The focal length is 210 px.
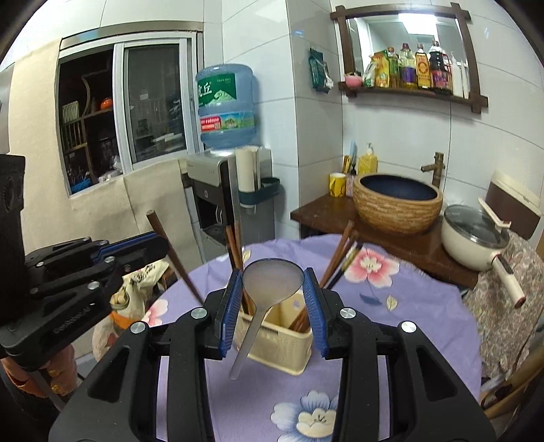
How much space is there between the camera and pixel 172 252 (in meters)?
0.146

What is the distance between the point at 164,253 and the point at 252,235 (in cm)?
88.4

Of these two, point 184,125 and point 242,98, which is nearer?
point 242,98

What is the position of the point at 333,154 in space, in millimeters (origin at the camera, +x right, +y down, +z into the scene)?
(321, -337, 1022)

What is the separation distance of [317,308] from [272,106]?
3.008 feet

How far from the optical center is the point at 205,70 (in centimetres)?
67.8

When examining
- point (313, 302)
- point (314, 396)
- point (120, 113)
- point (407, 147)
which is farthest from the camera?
point (407, 147)

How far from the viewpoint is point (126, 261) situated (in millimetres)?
107

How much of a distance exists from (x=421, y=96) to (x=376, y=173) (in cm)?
44.9

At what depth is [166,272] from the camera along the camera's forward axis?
53.8cm

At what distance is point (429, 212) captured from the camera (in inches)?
21.68

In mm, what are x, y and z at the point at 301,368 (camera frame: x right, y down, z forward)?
(51, 257, 291)

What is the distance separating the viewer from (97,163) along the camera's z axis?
78.5 cm

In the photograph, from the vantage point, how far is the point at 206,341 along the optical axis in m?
0.066

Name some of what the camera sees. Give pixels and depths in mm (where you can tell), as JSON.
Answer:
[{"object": "water dispenser", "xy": [221, 190]}, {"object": "lidded pan", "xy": [476, 238]}, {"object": "table", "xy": [439, 311], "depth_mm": 324}, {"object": "woven basin", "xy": [398, 202], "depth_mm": 574}, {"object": "utensil holder", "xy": [275, 337], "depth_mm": 242}]

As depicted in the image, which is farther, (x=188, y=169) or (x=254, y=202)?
(x=188, y=169)

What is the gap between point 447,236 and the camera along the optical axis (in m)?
0.480

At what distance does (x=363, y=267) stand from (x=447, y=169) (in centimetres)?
69.5
